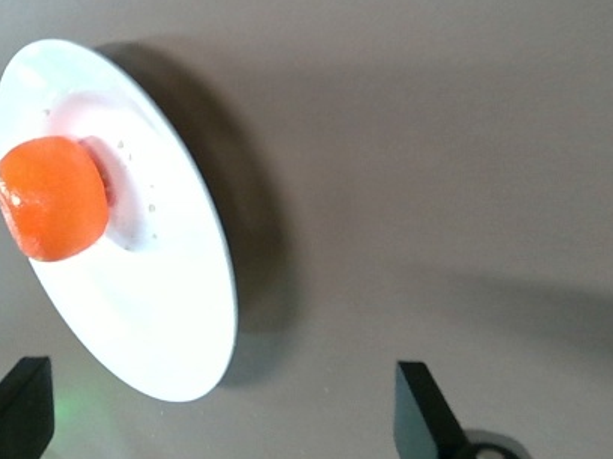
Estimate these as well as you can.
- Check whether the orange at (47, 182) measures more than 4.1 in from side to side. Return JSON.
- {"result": false}
